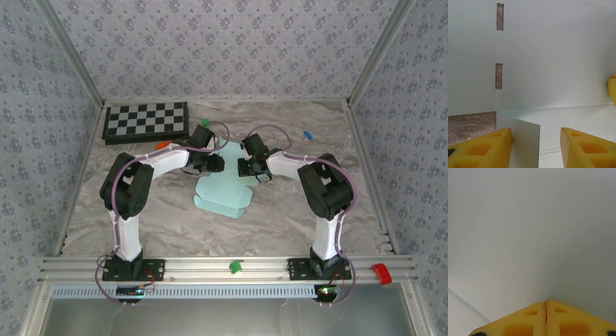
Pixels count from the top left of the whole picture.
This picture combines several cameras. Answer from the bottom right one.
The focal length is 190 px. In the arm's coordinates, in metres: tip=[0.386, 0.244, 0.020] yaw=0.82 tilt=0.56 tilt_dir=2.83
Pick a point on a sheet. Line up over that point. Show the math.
Sheet: at (534, 208)
Where the gripper would land: (548, 309)
Error right in the image: about -0.006 m
Error up in the image: about 0.050 m
Image right, in the arm's axes = (cos(yaw), sin(yaw)) = (cos(0.82), sin(0.82)) = (0.682, 0.731)
Image up, in the arm's axes = (-sin(yaw), cos(yaw)) = (-0.731, 0.682)
Move = error right * image right + error up * image up = -0.006 * (0.682, 0.731) + 0.050 * (-0.731, 0.682) = (-0.041, 0.030) m
Target = tip + move = (0.386, 0.244) + (-0.041, 0.030) = (0.345, 0.274) m
Distance to move = sqrt((-0.041)^2 + 0.030^2) = 0.051 m
Lined up to begin with (within 0.02 m)? 0.051 >= 0.02, so no
